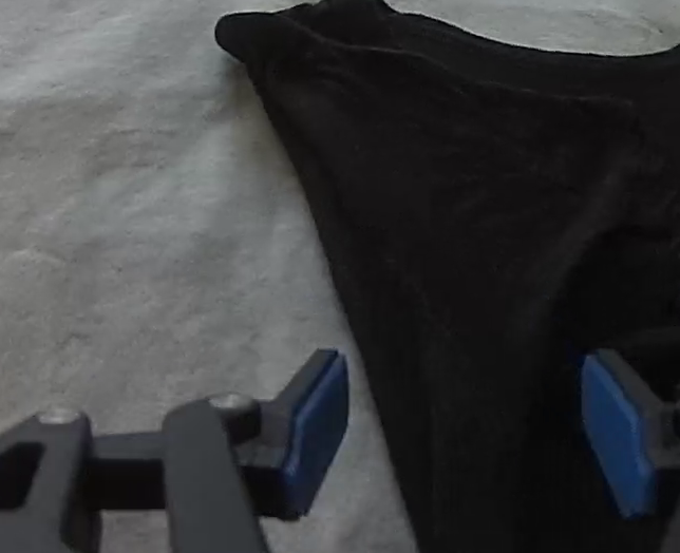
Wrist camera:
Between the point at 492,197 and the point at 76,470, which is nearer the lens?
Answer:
The point at 76,470
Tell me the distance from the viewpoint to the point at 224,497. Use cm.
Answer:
About 8.2 centimetres
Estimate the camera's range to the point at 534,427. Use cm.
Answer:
About 19.1 centimetres
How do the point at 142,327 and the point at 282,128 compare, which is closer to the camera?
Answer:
The point at 142,327
